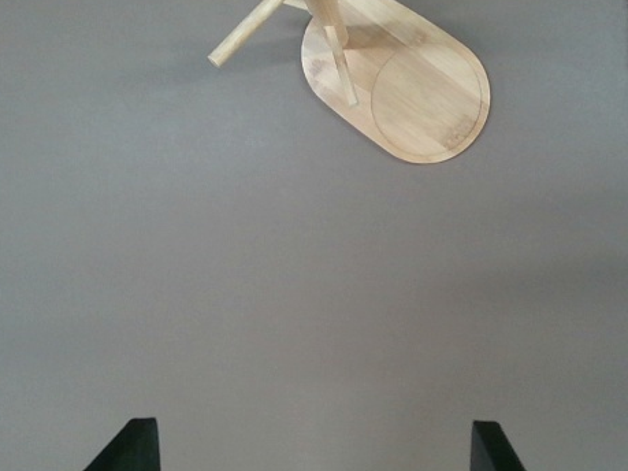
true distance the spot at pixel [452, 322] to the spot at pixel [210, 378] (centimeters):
30.6
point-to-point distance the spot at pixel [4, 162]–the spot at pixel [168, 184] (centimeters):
20.1
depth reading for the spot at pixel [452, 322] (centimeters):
61.7
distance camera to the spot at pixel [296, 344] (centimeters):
64.4
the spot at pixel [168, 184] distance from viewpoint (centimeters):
63.3
